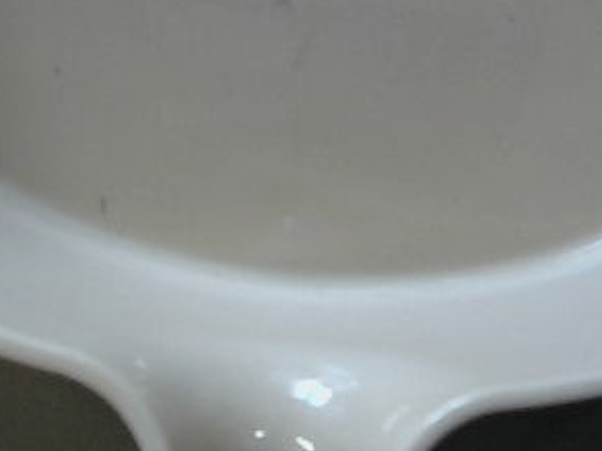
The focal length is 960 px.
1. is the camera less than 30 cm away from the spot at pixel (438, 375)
yes
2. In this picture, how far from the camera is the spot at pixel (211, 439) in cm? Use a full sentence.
The estimated depth of the spot at pixel (211, 439) from the camera is 16.2 cm.
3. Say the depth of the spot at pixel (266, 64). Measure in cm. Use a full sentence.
The z-distance from the camera to the spot at pixel (266, 64) is 18.1 cm.
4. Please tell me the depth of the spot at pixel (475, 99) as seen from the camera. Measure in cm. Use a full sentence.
The photo places the spot at pixel (475, 99) at a depth of 18.2 cm.
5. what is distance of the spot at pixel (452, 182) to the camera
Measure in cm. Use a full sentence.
The camera sees the spot at pixel (452, 182) at a depth of 18.2 cm.
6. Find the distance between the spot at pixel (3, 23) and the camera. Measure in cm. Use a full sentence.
The distance between the lens and the spot at pixel (3, 23) is 18.0 cm.
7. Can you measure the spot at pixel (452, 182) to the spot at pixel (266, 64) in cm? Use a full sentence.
The estimated distance from the spot at pixel (266, 64) to the spot at pixel (452, 182) is 4.2 cm.
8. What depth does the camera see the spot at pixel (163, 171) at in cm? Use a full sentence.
The spot at pixel (163, 171) appears at a camera distance of 18.0 cm.
